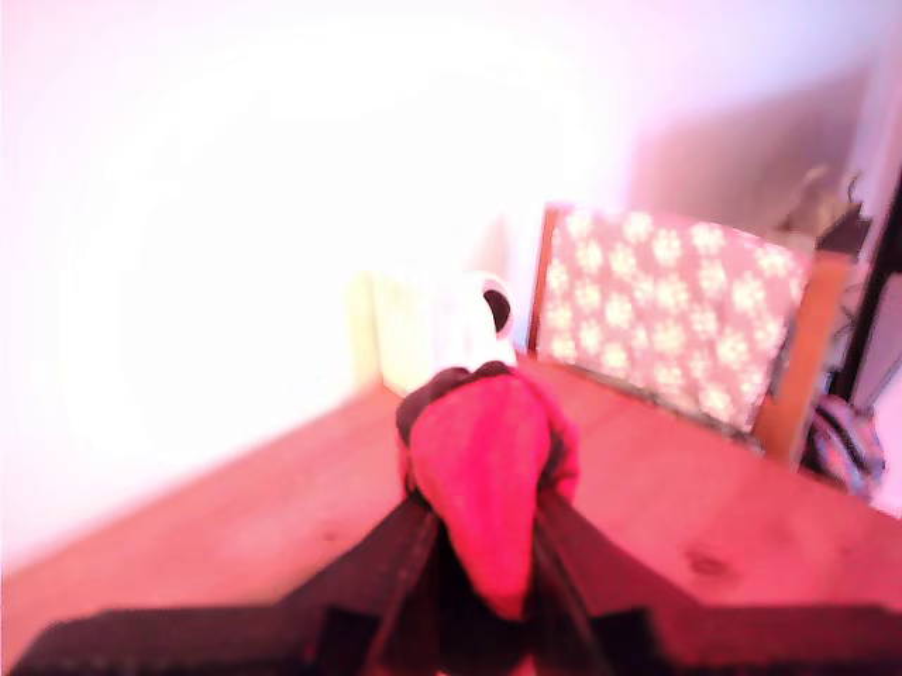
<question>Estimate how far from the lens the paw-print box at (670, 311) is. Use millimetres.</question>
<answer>Its depth is about 633 mm.</answer>
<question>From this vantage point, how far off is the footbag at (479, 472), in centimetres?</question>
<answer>About 10.1 cm.</answer>
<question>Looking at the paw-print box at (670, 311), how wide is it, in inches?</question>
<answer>Maybe 10.1 in.</answer>
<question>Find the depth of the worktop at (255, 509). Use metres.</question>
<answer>About 0.565 m from the camera.</answer>
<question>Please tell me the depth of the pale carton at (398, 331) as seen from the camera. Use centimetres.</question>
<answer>About 66.7 cm from the camera.</answer>
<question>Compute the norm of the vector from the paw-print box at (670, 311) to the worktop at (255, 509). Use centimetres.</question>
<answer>roughly 43.5 cm</answer>
